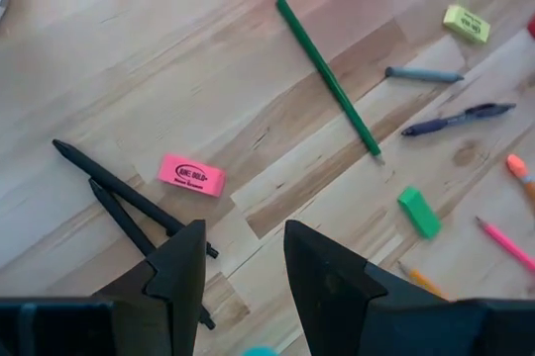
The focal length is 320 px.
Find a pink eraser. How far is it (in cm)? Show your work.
Location: (186, 173)
Edge pixels: (162, 166), (223, 184)
Size in the image = √((223 - 162)² + (184 - 166)²) = 64 px
True size ≈ 5.0 cm
Distance from the camera = focal length × true size / size in the image = 320 × 5.0 / 64 = 25.0 cm
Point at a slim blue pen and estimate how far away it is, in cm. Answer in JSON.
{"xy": [483, 112], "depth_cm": 31.8}
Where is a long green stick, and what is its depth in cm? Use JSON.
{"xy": [356, 122], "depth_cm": 28.7}
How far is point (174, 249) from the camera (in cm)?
8.1
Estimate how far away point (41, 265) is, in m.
0.226
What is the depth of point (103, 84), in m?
0.239
